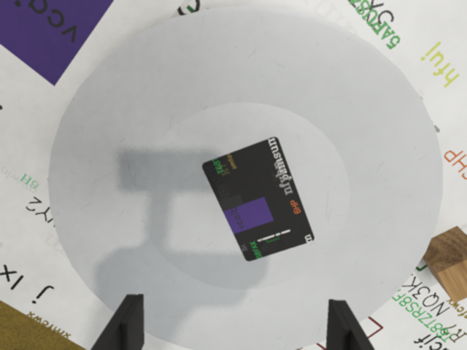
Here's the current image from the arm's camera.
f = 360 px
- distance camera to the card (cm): 25.1
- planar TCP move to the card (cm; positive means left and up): -1.5, 1.9
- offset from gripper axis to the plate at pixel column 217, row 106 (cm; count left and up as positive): 1.2, 8.2
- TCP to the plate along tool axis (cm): 10.6
